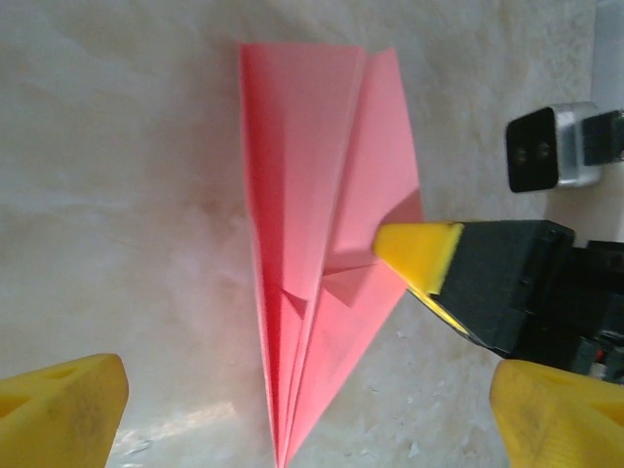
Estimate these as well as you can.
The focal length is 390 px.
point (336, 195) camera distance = 17.7 cm
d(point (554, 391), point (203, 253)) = 13.7 cm
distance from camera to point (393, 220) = 18.7 cm
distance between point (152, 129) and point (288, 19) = 9.6 cm
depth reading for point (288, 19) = 19.5 cm
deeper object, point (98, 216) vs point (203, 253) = point (203, 253)
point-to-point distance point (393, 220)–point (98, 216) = 12.8 cm
